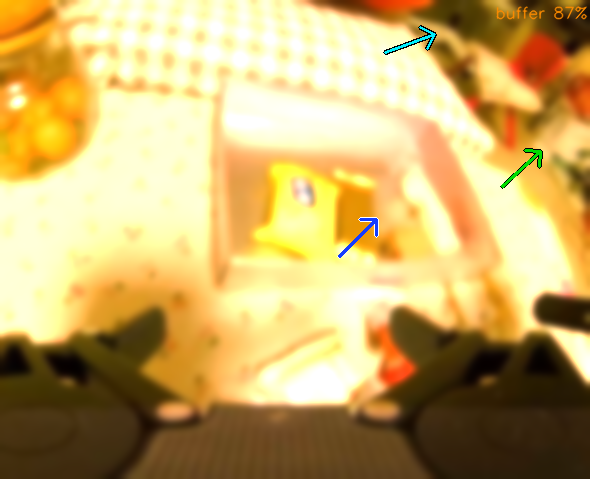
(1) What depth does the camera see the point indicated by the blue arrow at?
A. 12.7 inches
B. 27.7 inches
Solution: A. 12.7 inches
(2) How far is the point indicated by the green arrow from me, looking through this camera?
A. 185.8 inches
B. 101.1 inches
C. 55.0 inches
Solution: C. 55.0 inches
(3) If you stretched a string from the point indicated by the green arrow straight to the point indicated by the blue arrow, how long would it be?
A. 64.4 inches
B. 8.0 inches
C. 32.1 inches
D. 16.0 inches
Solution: A. 64.4 inches
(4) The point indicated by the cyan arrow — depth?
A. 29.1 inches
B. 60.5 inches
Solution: B. 60.5 inches
